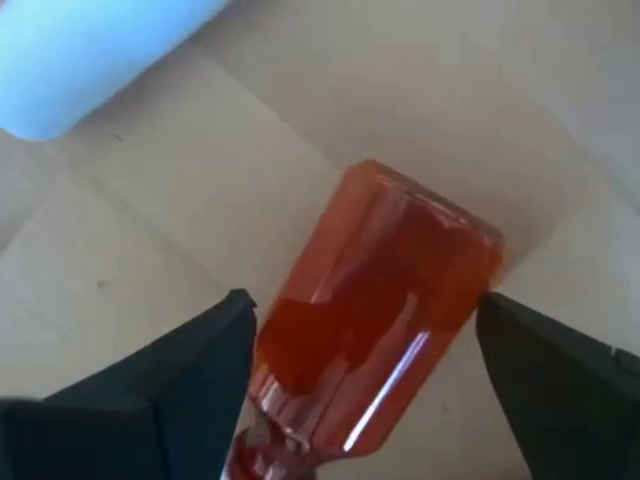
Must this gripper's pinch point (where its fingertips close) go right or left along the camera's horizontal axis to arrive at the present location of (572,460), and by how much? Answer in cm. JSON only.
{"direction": "right", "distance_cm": 2.9}

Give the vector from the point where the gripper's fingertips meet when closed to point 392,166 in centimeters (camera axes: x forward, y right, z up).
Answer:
(0.3, 0.6, 3.7)

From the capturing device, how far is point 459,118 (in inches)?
4.26

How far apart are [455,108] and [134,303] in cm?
10.5

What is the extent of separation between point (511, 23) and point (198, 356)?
10.3 centimetres

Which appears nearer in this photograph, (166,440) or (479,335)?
(166,440)

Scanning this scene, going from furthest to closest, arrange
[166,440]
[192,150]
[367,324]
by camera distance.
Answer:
[192,150] > [367,324] > [166,440]

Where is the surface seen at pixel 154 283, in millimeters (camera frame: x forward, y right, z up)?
(126, -48, -13)

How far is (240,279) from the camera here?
0.403ft

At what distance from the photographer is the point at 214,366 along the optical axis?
72mm

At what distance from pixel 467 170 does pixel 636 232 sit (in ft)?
0.156

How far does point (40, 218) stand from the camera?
0.125m

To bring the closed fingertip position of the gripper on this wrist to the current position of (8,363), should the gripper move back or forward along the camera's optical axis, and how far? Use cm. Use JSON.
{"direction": "forward", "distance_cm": 2.8}

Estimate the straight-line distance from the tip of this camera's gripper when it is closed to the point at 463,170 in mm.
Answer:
43

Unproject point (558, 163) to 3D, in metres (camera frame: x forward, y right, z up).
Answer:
(0.108, 0.061, 0.020)

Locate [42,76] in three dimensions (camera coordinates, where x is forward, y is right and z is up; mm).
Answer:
(94, -60, 35)

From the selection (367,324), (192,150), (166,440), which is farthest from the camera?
(192,150)

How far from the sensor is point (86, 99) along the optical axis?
10.0 cm

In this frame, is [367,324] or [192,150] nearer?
[367,324]

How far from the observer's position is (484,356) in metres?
0.100

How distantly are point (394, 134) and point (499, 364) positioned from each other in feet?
0.199

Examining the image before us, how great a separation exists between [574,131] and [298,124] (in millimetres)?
70

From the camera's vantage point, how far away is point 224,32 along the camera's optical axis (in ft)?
0.358

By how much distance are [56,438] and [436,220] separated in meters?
0.075

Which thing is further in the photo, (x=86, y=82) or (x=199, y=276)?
(x=199, y=276)

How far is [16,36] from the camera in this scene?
91 millimetres

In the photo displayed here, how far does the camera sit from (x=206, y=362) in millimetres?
69
